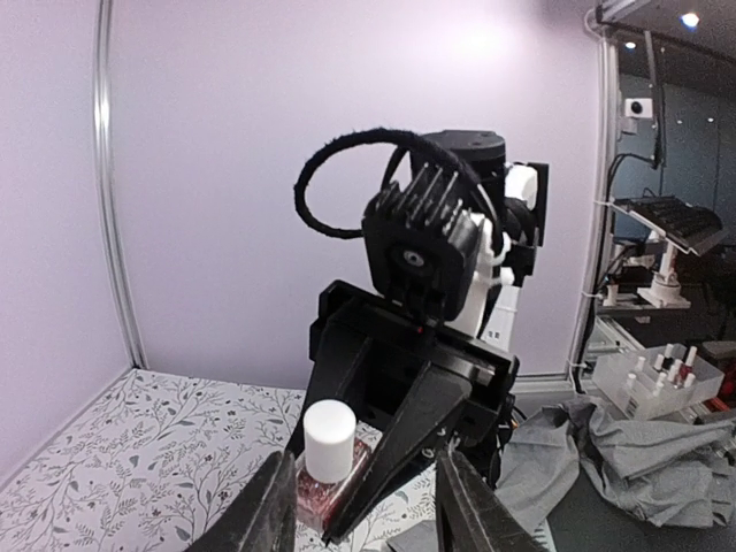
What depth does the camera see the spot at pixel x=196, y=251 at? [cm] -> 76.8 cm
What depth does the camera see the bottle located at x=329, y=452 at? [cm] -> 10.6 cm
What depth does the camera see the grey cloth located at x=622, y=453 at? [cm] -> 44.5 cm
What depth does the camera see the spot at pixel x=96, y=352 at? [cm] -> 71.9 cm
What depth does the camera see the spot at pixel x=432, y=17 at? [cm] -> 59.5 cm
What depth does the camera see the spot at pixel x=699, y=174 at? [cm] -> 266.9 cm
